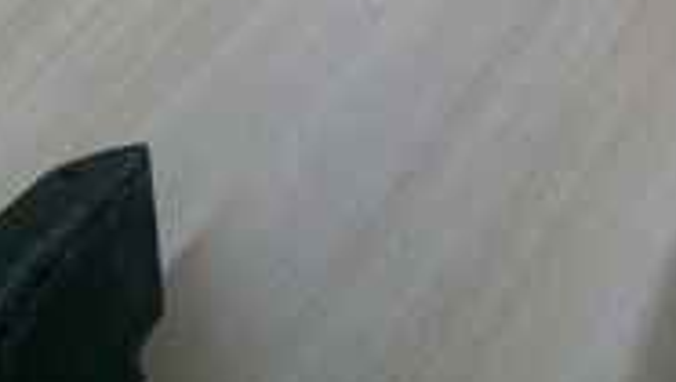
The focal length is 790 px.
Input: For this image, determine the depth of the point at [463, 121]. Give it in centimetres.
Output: 11.5 centimetres
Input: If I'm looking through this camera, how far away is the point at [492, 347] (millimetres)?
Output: 102 millimetres
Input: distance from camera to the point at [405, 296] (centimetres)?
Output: 10.5 centimetres
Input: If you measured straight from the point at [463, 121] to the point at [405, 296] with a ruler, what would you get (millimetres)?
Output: 28 millimetres
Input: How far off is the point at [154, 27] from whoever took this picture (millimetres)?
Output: 126 millimetres
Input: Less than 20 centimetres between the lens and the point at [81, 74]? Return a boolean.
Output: true
